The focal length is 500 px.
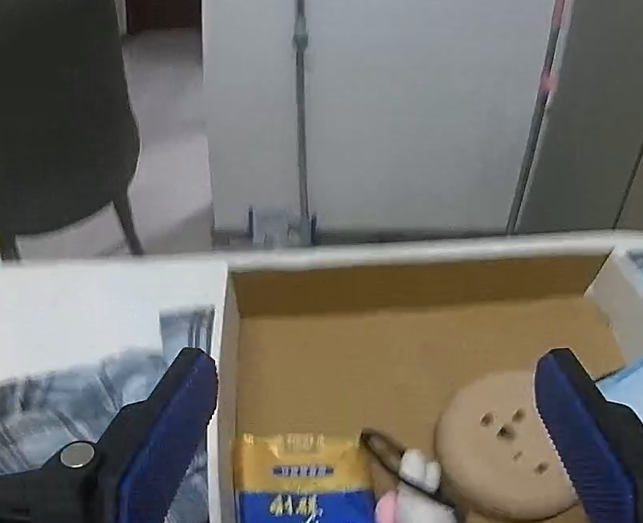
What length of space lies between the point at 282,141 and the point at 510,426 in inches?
47.54

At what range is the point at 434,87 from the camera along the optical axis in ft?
4.02

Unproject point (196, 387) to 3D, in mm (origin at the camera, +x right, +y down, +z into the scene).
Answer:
(-29, 29, 108)

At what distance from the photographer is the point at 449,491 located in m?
0.20

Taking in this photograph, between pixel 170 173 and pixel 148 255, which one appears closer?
pixel 148 255

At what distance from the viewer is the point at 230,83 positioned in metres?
1.22

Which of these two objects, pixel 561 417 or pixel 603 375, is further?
pixel 603 375

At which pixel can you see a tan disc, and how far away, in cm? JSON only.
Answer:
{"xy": [498, 459], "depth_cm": 19.9}

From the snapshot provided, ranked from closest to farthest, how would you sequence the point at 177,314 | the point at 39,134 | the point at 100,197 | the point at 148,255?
the point at 177,314
the point at 39,134
the point at 100,197
the point at 148,255

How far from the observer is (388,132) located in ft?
4.30

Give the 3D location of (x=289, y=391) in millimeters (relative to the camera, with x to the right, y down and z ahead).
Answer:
(-17, 66, 244)

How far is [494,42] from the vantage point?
1.14 meters

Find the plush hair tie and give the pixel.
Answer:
[426,512]

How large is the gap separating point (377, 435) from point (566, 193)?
1.17 metres

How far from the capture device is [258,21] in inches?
43.77

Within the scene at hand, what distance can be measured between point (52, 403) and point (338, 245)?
4.429 feet

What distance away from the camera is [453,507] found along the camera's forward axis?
170mm

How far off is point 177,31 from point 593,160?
3465 millimetres

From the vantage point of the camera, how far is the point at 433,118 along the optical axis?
4.214ft
